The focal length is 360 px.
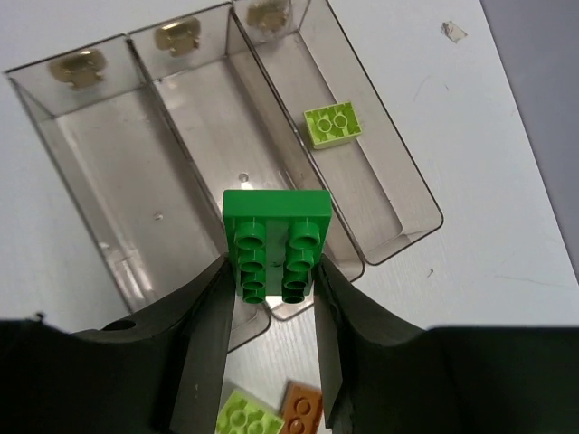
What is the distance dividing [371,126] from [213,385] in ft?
0.86

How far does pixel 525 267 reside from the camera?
36.6 cm

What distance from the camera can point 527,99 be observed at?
0.38 m

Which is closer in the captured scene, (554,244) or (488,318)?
(488,318)

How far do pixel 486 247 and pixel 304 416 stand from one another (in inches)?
9.51

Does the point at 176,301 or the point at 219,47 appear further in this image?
the point at 219,47

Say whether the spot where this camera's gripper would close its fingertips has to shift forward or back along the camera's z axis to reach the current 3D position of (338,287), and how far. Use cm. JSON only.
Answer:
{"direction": "back", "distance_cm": 4.5}

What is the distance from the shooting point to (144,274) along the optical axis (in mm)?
283

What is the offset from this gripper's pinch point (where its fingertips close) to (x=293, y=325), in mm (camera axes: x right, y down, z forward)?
(10, 72, 156)

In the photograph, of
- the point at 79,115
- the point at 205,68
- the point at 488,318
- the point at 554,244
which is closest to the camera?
the point at 79,115

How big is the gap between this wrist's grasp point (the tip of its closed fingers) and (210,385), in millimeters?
61

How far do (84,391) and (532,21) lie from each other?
468 millimetres

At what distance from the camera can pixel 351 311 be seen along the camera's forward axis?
0.09 meters

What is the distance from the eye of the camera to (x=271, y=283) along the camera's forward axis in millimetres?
138

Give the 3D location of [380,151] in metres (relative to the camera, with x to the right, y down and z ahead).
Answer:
(0.081, -0.064, 0.318)

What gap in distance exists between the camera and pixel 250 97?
1.061 feet

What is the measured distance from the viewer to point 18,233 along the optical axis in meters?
0.27

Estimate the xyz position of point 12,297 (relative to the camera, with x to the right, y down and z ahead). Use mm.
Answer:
(-208, 56, 262)

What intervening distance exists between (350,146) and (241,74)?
121 millimetres

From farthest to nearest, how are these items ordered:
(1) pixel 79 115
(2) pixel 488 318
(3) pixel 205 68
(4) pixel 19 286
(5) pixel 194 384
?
(2) pixel 488 318
(3) pixel 205 68
(1) pixel 79 115
(4) pixel 19 286
(5) pixel 194 384

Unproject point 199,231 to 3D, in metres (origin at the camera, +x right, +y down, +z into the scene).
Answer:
(-0.076, 0.007, 0.298)

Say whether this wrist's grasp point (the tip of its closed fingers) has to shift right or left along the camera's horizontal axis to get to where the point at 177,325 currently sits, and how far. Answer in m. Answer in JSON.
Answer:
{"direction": "left", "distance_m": 0.018}

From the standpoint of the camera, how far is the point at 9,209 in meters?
0.27

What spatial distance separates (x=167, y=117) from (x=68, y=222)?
0.12 m

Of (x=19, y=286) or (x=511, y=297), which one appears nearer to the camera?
(x=19, y=286)

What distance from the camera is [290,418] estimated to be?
0.28 m

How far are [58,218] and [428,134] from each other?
347mm
